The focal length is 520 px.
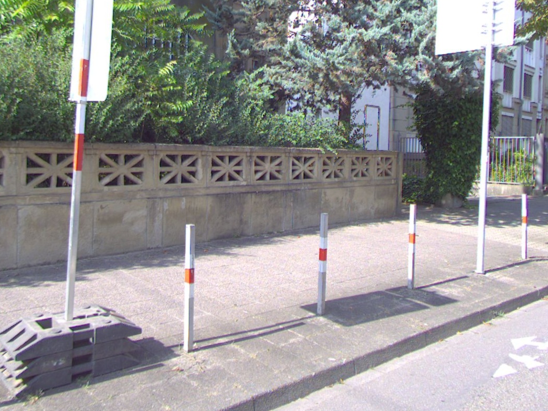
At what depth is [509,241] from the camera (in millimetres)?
9503

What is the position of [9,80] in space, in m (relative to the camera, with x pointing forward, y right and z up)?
(5.23, -2.83, 1.28)

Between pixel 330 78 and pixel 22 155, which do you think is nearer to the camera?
pixel 22 155

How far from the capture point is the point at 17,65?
501cm

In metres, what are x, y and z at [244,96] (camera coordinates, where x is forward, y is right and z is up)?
(9.82, -0.57, 2.00)

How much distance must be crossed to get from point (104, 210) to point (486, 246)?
5.74 m

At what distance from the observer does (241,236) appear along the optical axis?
8003mm

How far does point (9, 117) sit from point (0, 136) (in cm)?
25

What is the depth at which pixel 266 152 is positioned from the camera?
847 centimetres

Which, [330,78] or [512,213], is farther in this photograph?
[512,213]

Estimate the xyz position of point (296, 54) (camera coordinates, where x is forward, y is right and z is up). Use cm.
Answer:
(926, 40, 259)

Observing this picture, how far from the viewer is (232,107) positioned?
8.13 m

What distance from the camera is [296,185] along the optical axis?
9094 mm

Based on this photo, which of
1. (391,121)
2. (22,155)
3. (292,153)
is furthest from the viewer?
(391,121)

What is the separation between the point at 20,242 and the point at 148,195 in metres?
1.77

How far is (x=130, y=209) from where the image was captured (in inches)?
258

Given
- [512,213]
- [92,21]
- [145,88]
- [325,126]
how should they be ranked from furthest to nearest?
1. [512,213]
2. [325,126]
3. [145,88]
4. [92,21]

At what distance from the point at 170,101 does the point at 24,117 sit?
7.32 feet

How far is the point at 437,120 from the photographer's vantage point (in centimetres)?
1348

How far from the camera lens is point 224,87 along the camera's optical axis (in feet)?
28.8

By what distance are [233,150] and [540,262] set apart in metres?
4.51

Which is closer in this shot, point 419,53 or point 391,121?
point 419,53

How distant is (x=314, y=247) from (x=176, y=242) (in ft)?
6.50
